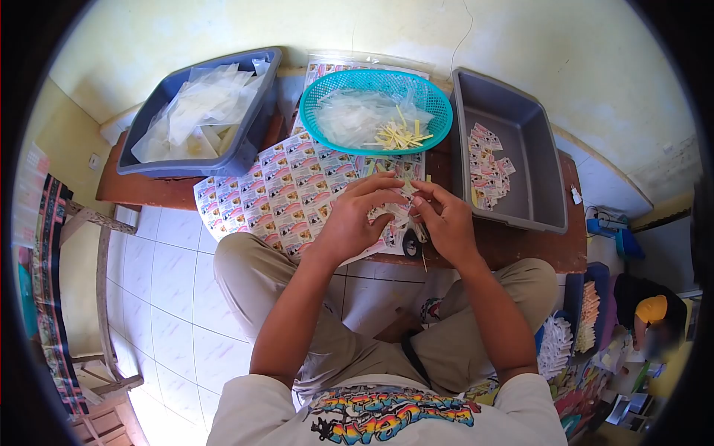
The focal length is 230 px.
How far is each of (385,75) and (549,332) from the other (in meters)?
1.11

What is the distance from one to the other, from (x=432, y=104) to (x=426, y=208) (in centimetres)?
29.8

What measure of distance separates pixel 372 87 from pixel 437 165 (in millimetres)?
250

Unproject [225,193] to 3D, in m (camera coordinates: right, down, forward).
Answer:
(-0.323, -0.092, 0.475)

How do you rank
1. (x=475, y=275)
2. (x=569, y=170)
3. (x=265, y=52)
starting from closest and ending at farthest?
(x=475, y=275)
(x=265, y=52)
(x=569, y=170)

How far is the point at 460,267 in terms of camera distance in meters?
0.31

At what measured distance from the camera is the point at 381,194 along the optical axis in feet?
1.03

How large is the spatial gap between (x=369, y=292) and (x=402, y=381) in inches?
15.58

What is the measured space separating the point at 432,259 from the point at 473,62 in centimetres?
53.1

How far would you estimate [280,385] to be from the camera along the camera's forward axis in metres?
0.26

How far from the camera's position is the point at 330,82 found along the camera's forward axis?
1.473 feet

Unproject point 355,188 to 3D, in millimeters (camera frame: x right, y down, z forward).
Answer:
(-7, -62, 328)

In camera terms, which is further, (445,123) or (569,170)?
(569,170)

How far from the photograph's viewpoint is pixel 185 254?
73.1 cm

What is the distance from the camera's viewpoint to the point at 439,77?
0.50m

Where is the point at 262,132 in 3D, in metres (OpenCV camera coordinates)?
(-0.245, -0.248, 0.494)

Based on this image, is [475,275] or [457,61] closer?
[475,275]

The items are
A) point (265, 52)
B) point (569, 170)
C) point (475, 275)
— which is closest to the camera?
point (475, 275)

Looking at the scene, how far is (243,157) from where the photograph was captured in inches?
18.82

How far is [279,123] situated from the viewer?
52.3cm

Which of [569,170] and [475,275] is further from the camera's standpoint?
[569,170]

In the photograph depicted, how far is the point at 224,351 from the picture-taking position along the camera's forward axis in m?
0.67

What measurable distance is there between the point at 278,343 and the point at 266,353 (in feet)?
0.10
